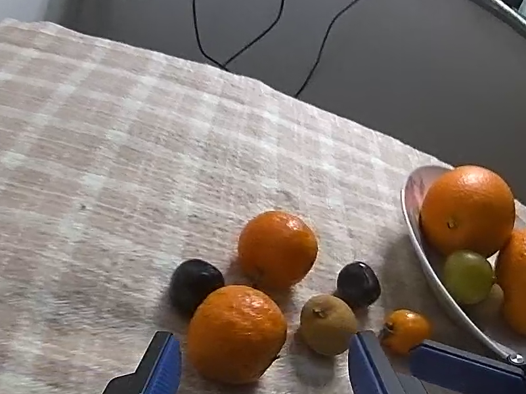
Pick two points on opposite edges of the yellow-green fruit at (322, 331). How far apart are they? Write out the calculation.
Real size ≈ 2.6 cm
Opposite edges: (313, 349), (340, 299)
Apparent size = √((340 - 313)² + (349 - 299)²) = 57 px
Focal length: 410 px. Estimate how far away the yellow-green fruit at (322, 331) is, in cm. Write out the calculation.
Depth = focal length × real size / apparent size = 410 × 2.6 / 57 = 18.7 cm
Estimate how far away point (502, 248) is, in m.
0.237
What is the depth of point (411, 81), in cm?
60.1
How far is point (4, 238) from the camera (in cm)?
15.2
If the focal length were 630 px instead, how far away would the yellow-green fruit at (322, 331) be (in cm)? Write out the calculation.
Depth = focal length × real size / apparent size = 630 × 2.6 / 57 = 28.7 cm
